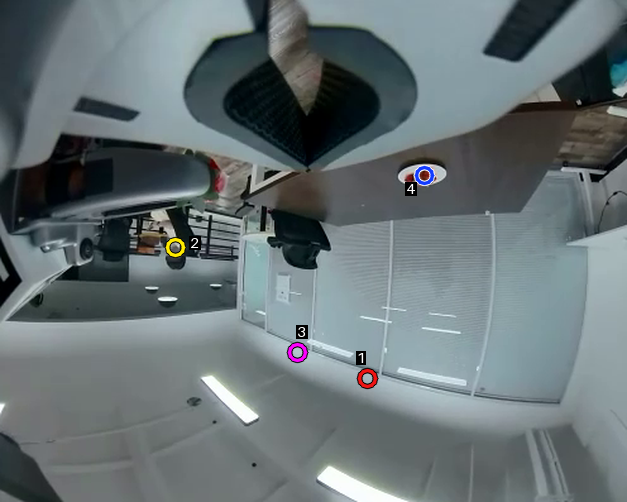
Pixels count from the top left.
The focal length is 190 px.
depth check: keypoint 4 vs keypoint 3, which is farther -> Keypoint 3
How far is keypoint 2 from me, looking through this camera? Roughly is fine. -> 1.9 m
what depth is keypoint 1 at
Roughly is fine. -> 2.1 m
